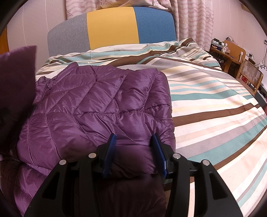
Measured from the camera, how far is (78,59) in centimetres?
57.9

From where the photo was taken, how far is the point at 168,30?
0.67 metres

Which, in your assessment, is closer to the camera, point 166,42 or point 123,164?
point 123,164

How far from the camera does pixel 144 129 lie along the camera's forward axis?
11.7 centimetres

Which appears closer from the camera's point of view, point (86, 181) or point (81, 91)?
point (86, 181)

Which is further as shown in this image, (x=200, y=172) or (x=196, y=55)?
(x=196, y=55)

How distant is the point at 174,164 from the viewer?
0.07m

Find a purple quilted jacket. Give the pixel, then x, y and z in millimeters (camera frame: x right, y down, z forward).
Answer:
(100, 107), at (-48, -7, 141)

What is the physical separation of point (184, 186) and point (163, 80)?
0.15 m

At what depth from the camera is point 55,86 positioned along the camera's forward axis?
192mm

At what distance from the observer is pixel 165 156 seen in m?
0.07

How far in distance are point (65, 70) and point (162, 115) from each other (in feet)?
0.94

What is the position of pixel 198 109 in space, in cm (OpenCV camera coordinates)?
(11.5, -0.4, 15.6)

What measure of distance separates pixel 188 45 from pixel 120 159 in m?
0.85

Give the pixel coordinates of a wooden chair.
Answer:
[250,75]

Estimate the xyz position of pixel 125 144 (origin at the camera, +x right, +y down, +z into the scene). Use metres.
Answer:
(-0.010, 0.037, 0.113)

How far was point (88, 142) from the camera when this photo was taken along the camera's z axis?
0.11 m

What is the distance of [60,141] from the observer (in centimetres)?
10.3

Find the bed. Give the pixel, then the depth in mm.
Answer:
(208, 103), 165 mm

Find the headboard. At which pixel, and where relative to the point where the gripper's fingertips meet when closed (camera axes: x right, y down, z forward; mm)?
(113,28), offset (-154, -668, 451)

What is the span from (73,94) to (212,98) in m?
0.28
